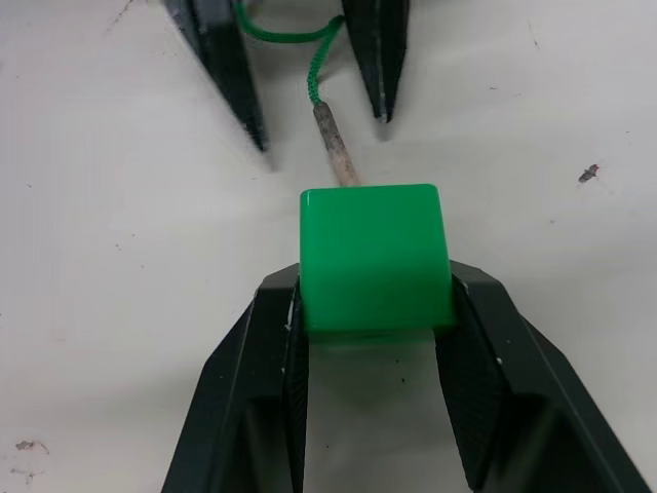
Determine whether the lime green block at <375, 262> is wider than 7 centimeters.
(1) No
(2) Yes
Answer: 1
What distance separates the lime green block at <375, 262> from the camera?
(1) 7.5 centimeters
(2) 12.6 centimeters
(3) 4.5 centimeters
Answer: 1
